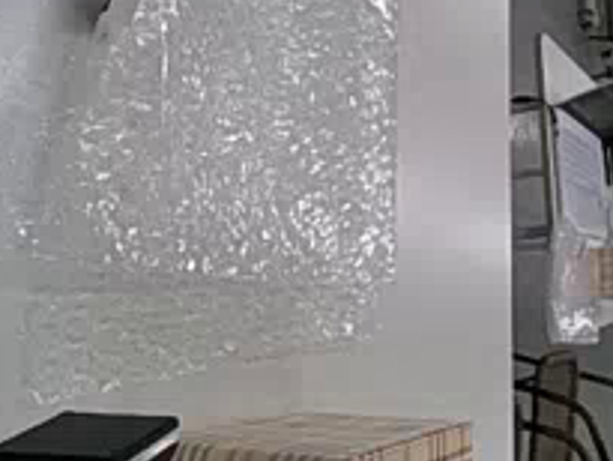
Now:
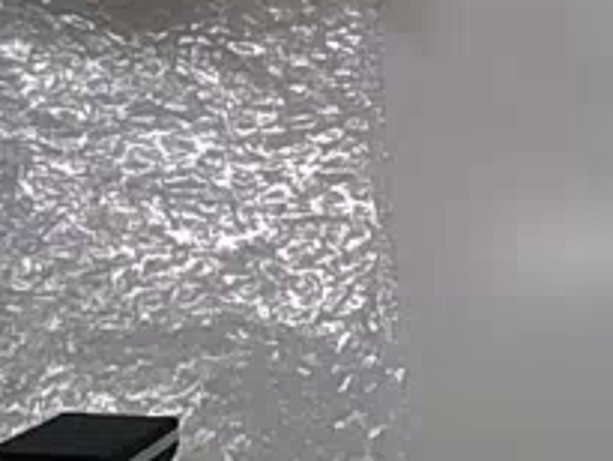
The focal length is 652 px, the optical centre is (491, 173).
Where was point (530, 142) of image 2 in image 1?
[443, 85]
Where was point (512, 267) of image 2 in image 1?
[427, 162]
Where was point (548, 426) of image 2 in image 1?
[434, 261]
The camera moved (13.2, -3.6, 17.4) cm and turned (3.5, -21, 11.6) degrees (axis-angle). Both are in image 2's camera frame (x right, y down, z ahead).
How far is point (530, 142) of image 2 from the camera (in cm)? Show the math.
In image 1: (443, 85)
Lens distortion: small
With the camera's turn undone = (443, 85) rotated by (-3.5, 21, -11.6) degrees = (672, 110)
Shift in x = 672 - 530 = 142 px
Pixels from centre = 672 - 491 = 181 px
Depth = (focal length * move right - pixels from centre * move ahead) / shift = (652 * 13.2 - 181 * 17.4) / 142 = (8606.4 - 3149.4) / 142 = 5457 / 142 = 38.4 cm
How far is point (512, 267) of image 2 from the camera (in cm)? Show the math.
In image 1: (427, 162)
Lens distortion: small
With the camera's turn undone = (427, 162) rotated by (-3.5, 21, -11.6) degrees = (672, 191)
Shift in x = 672 - 512 = 160 px
Pixels from centre = 672 - 491 = 181 px
Depth = (focal length * move right - pixels from centre * move ahead) / shift = (652 * 13.2 - 181 * 17.4) / 160 = (8606.4 - 3149.4) / 160 = 5457 / 160 = 34.1 cm
